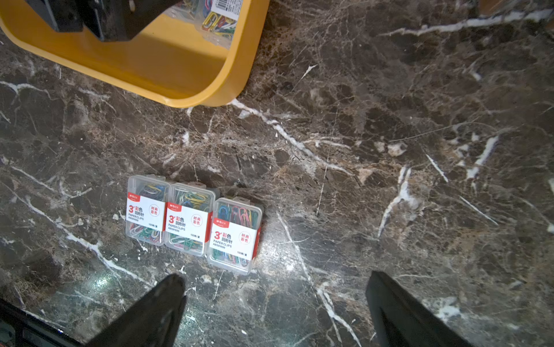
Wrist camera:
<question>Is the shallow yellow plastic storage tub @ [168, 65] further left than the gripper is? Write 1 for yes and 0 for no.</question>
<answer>1</answer>
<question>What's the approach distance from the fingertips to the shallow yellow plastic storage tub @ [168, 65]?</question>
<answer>The axial distance from the jaws to the shallow yellow plastic storage tub @ [168, 65] is 17.7 centimeters.</answer>
